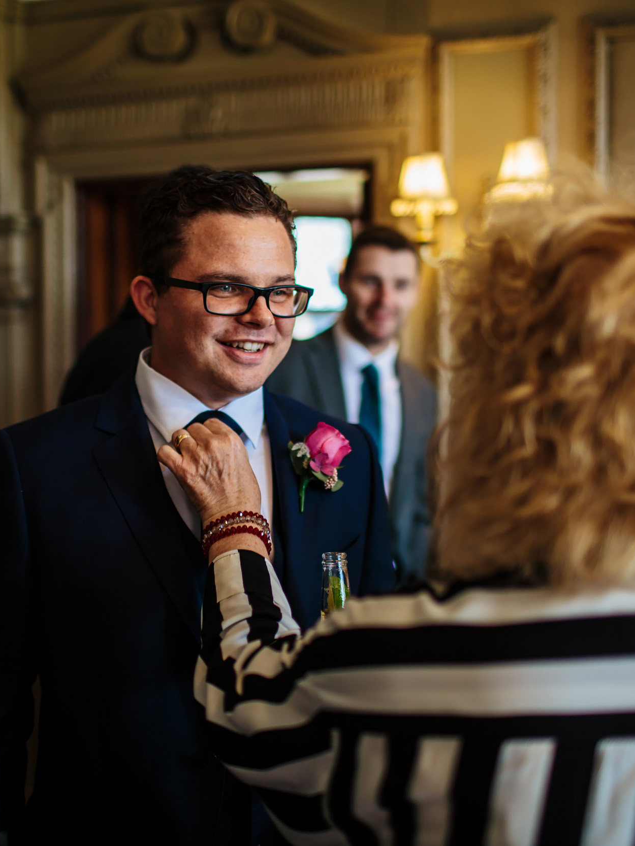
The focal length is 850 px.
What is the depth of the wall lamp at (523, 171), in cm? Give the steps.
Endpoints: (486, 193), (553, 193)
Real size ≈ 27.8 cm
Size in pixels = 553 - 486 = 67 px
Distance = focal length × real size / size in pixels = 850 × 27.8 / 67 = 352.7 cm
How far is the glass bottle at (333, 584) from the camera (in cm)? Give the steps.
Endpoints: (328, 552), (327, 616)
Real size ≈ 10.2 cm
Size in pixels = √((328 - 327)² + (616 - 552)²) = 64 px
Distance = focal length × real size / size in pixels = 850 × 10.2 / 64 = 135.5 cm
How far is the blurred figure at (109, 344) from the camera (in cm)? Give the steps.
Endpoints: (139, 313), (59, 405)
Real size ≈ 35.4 cm
Size in pixels = √((139 - 59)² + (405 - 313)²) = 122 px
Distance = focal length × real size / size in pixels = 850 × 35.4 / 122 = 246.6 cm
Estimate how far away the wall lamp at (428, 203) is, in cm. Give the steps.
Endpoints: (424, 153), (424, 244)
Real size ≈ 39.7 cm
Size in pixels = 244 - 153 = 91 px
Distance = focal length × real size / size in pixels = 850 × 39.7 / 91 = 370.8 cm
